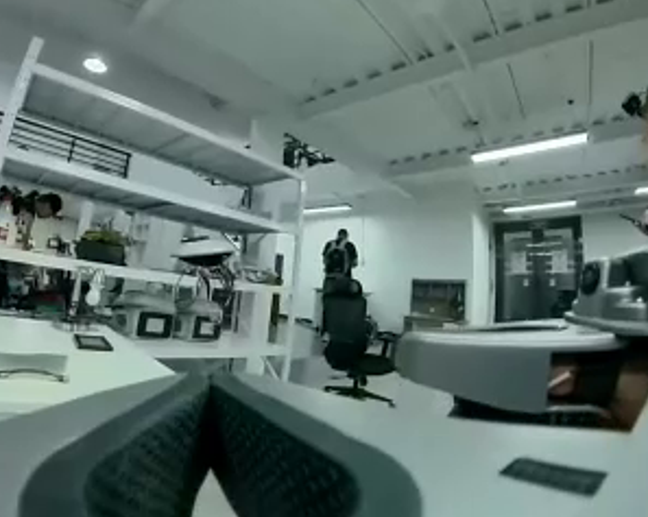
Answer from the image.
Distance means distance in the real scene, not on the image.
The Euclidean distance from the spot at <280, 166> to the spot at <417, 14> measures 1.47 m.
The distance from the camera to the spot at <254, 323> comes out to 2.54 m.
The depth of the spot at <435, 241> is 5.67 m.
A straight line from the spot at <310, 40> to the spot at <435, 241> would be 4.13 m long.
